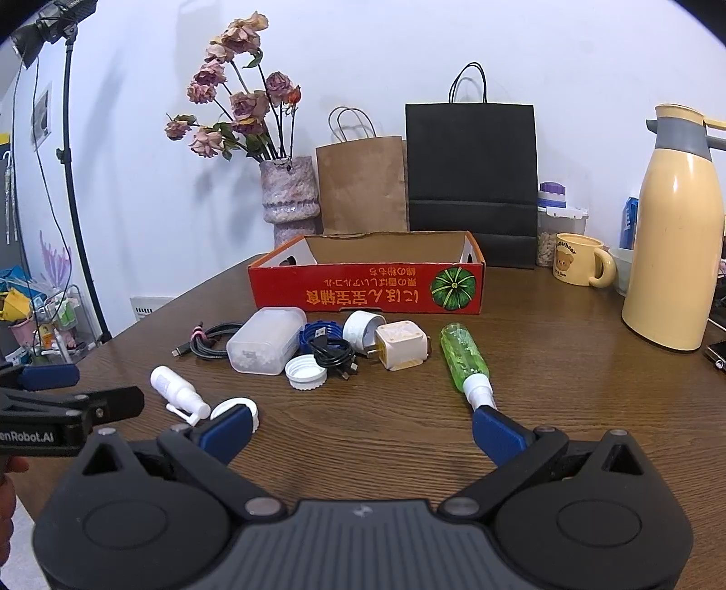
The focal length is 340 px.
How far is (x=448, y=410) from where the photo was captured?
26.8 centimetres

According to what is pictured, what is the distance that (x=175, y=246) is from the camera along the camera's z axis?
3.238 ft

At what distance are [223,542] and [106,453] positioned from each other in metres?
0.049

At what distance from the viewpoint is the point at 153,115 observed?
0.788m

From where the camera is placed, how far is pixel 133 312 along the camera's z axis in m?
1.218

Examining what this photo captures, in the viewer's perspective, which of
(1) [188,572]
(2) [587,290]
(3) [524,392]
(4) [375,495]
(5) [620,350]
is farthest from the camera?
(2) [587,290]

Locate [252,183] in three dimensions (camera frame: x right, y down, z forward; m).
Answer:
(-0.304, -0.389, 0.816)

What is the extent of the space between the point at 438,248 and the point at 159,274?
100.3 cm

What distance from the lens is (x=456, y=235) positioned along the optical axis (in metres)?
0.593

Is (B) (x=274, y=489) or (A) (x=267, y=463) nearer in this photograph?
(B) (x=274, y=489)

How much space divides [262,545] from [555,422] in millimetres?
263

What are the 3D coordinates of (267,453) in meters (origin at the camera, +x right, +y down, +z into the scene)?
(-0.074, 0.095, 0.236)

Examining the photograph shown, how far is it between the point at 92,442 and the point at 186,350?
14.05 inches

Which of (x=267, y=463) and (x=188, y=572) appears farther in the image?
(x=267, y=463)

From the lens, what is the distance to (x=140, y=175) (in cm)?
90.3

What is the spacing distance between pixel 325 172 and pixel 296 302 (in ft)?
1.296

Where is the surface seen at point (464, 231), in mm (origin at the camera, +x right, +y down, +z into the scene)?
(183, -177, 585)

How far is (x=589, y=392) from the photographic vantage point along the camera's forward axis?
0.262 metres

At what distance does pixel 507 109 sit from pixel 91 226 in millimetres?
1612

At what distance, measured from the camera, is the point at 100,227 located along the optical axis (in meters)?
1.080

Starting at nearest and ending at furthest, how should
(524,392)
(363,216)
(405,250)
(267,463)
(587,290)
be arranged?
1. (267,463)
2. (524,392)
3. (587,290)
4. (405,250)
5. (363,216)

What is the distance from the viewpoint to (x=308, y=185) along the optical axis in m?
0.691

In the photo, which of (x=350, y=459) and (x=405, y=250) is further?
(x=405, y=250)
